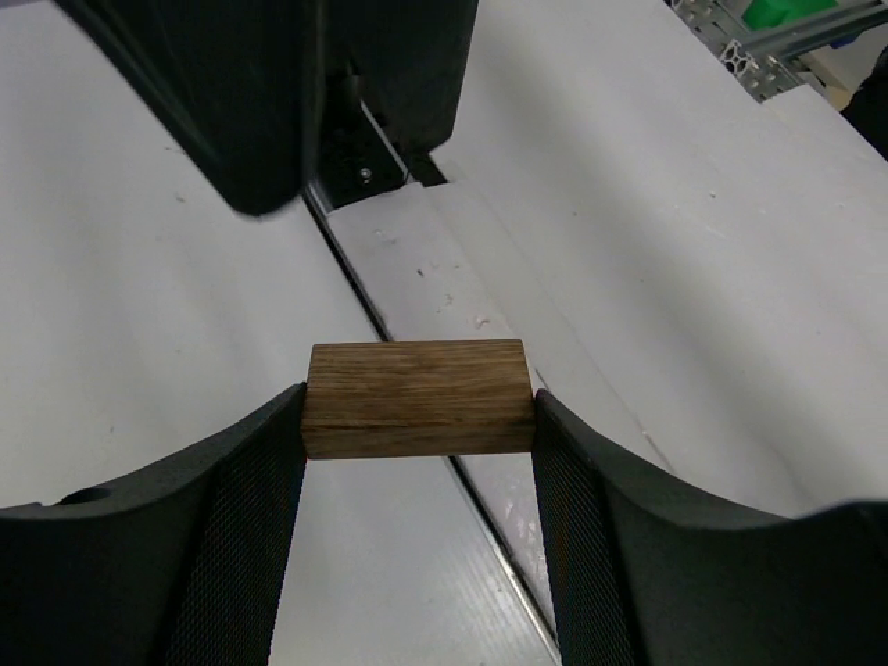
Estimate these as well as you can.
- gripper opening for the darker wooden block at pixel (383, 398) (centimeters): 3.1
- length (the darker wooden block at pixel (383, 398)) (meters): 0.059
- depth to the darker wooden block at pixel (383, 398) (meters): 0.141
